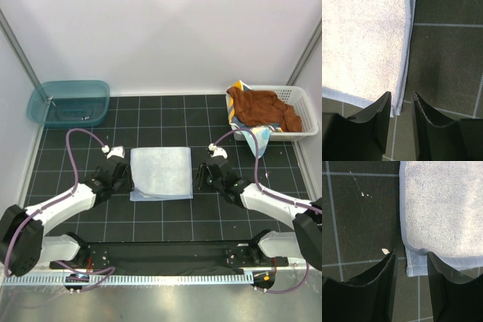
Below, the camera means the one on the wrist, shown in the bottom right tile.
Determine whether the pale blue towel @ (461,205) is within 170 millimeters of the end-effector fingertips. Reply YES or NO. YES
